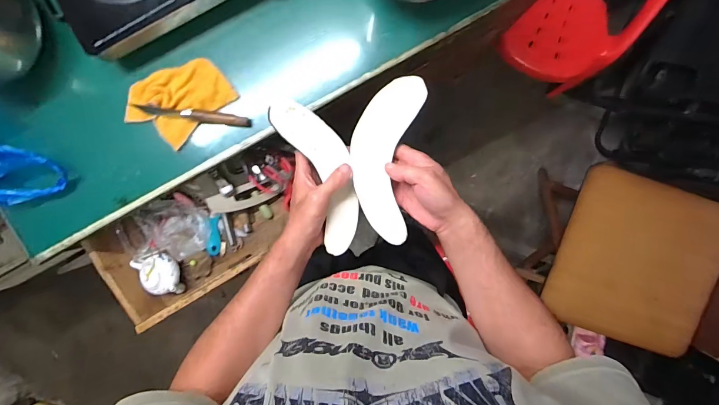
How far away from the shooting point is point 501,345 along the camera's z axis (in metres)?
0.426

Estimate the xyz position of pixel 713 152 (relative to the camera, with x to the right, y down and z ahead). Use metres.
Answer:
(1.098, -0.156, 1.069)

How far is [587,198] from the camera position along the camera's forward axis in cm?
103.9

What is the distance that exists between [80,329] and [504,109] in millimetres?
2196

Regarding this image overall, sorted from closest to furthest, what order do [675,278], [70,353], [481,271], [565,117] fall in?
[481,271] → [675,278] → [565,117] → [70,353]

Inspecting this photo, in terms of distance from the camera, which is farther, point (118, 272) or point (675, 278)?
point (675, 278)

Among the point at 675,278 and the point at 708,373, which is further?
the point at 708,373

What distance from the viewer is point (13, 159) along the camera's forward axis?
0.604 m

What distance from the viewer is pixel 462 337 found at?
350mm

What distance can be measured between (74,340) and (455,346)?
203.7 centimetres

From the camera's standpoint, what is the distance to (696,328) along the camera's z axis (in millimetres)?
1047

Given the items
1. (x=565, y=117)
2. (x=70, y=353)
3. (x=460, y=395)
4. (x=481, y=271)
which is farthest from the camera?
(x=70, y=353)

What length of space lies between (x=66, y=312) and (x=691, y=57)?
263.7 cm

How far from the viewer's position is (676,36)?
3.753 ft

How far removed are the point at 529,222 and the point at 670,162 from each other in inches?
22.47

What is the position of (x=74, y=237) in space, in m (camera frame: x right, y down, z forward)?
(-0.552, 0.068, 0.668)

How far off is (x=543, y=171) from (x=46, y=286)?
89.84 inches

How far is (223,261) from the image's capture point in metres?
0.832

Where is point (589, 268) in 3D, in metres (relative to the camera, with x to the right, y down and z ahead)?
(0.686, 0.197, 1.027)

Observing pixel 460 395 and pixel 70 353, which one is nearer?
pixel 460 395

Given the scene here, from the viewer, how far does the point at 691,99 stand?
1.060 m

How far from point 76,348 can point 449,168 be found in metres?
1.970

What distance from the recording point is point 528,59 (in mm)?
1220
